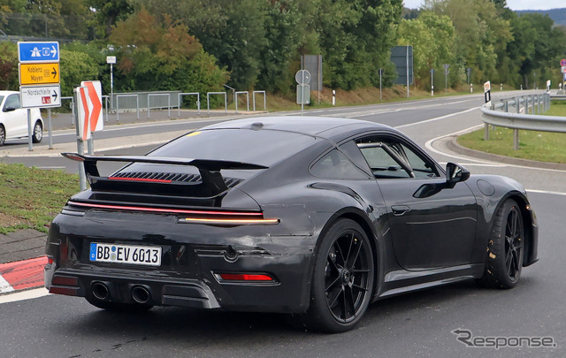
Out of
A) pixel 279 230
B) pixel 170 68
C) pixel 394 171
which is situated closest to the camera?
pixel 279 230

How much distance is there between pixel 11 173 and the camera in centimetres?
1314

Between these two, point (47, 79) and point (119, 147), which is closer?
point (47, 79)

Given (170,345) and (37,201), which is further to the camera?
(37,201)

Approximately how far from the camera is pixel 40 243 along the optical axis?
855cm

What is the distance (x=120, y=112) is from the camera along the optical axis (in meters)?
43.8

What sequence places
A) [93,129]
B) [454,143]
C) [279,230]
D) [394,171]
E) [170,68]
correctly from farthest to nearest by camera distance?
[170,68]
[454,143]
[93,129]
[394,171]
[279,230]

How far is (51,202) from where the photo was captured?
34.8 ft

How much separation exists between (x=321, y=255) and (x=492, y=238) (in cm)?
214

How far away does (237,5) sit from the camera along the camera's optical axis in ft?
201

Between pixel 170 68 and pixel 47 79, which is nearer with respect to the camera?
pixel 47 79

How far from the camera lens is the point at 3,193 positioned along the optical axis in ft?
35.2

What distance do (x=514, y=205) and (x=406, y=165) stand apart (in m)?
1.20

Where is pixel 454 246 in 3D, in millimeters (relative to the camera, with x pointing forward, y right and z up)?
(6750, 1220, -479)

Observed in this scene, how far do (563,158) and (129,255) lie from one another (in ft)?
52.1

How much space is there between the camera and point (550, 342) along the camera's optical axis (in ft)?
18.3

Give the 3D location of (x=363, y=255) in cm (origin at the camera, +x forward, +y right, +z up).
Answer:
(584, 49, -47)

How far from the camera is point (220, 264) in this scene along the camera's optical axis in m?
5.18

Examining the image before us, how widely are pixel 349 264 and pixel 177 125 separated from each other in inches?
1284

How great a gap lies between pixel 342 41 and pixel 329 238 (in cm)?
7490

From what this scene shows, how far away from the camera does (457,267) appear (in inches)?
268

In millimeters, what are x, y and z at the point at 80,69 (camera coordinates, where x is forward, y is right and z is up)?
(49062, -10516, 5682)

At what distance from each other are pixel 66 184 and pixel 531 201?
6504 mm
